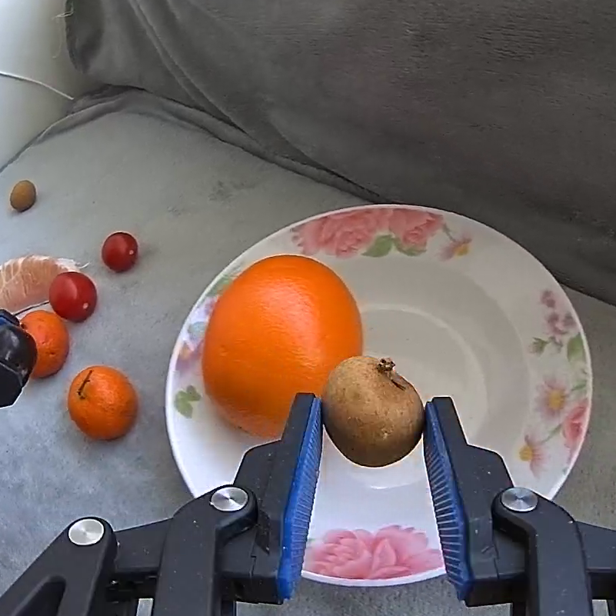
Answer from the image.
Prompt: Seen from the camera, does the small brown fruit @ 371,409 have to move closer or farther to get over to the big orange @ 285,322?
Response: farther

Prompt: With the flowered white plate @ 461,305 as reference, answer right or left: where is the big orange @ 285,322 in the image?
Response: left

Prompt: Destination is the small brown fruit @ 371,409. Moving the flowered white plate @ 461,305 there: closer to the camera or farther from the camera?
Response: closer

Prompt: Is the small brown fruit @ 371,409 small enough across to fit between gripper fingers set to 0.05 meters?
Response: yes

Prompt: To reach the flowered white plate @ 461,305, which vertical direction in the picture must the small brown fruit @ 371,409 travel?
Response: up

